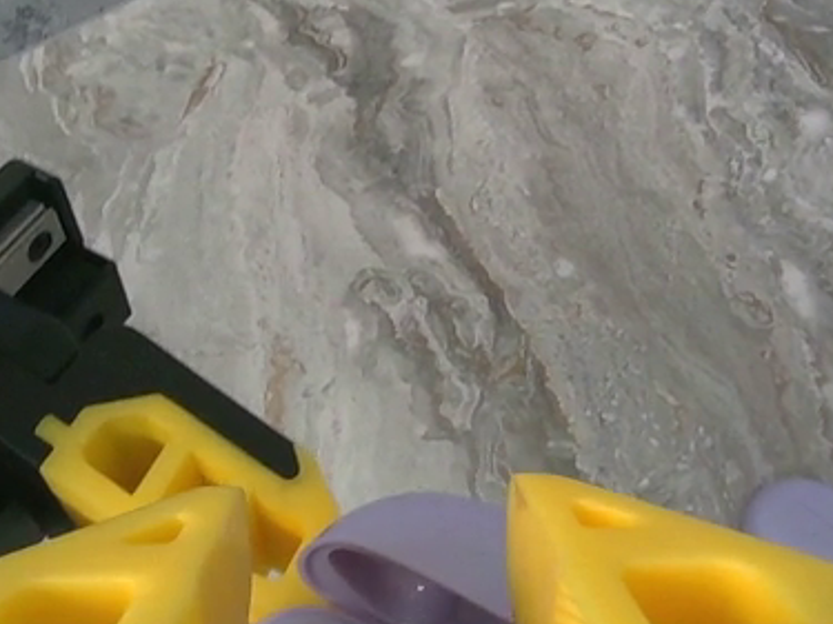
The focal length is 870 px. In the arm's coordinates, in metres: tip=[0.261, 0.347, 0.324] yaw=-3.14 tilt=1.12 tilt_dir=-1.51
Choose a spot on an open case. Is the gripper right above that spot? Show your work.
Open case: pixel (418, 565)
Going straight down, the gripper lands at: (395, 567)
Gap right in the picture ≈ 0.003 m
Gap up in the picture ≈ 0.000 m
Picture right, in the arm's axes = (cos(yaw), sin(yaw)) = (cos(-3.14), sin(-3.14)) = (-1.000, -0.002)
Picture up, in the arm's axes = (-sin(yaw), cos(yaw)) = (0.002, -1.000)
Move = gap right × picture right + gap up × picture up = 0.003 × (-1.000, -0.002) + 0.000 × (0.002, -1.000) = (-0.003, 0.000) m
Goal = tip + move = (0.261, 0.347) + (-0.003, 0.000) = (0.258, 0.347) m
Distance to move = √((-0.003)² + 0.000²) = 0.003 m
Lined up (within 0.02 m)? 0.003 < 0.02, so yes
